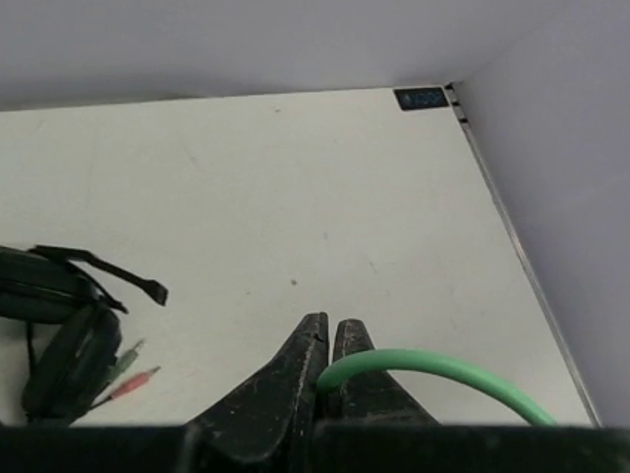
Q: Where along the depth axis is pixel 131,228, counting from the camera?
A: 21.5 in or so.
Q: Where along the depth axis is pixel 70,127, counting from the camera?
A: 21.6 in or so.
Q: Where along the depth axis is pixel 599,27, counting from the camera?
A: 30.1 in or so.
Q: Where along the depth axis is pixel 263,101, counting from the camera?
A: 27.0 in or so.
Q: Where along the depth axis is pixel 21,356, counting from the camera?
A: 18.0 in or so.
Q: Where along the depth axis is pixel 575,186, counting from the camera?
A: 32.7 in or so.
